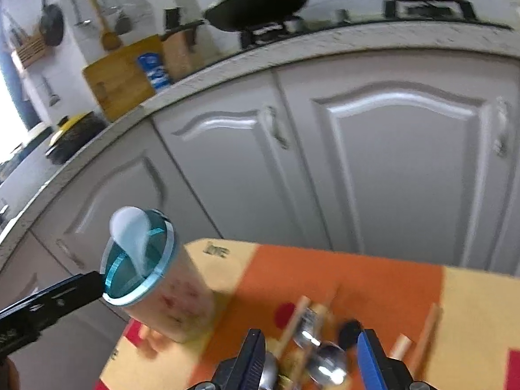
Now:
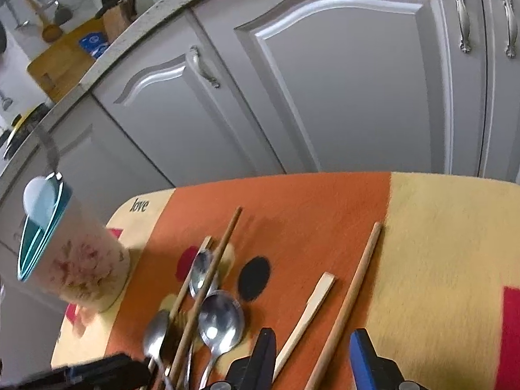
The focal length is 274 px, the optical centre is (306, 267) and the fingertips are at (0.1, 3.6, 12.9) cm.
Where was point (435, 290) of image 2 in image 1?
[469, 350]
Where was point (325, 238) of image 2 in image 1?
[399, 311]
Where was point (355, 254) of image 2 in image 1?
[420, 325]
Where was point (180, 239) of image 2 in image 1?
[272, 293]
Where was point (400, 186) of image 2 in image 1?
[449, 278]
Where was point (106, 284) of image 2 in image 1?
[196, 320]
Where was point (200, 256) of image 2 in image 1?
[305, 314]
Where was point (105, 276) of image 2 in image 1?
[199, 313]
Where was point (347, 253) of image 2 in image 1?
[415, 324]
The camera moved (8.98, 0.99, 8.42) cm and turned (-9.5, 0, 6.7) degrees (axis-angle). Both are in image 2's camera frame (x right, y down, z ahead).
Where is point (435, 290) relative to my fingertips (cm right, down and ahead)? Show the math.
Match in image 1: (469, 350)
Lens distortion: too large to triangulate
Depth ~ 15.5 cm
Right of the camera ~ 7.9 cm
Down from the camera ~ 1.4 cm
Offset = (right, down, depth) - fingertips = (7.9, 1.4, 15.5) - (0.1, 3.6, 12.9) = (7.8, -2.2, 2.6) cm
Between the fingers? no
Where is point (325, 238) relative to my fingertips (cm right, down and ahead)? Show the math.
Match in image 1: (399, 311)
Lens distortion: too large to triangulate
Depth ~ 20.0 cm
Right of the camera = (x - centre x) * depth / focal length = (325 - 306) * 20.0 / 274 = 1.4 cm
Down from the camera = (y - centre y) * depth / focal length = (238 - 267) * 20.0 / 274 = -2.1 cm
Offset = (right, down, depth) - fingertips = (1.4, -2.1, 20.0) - (0.1, 3.6, 12.9) = (1.3, -5.7, 7.1) cm
Between the fingers? no
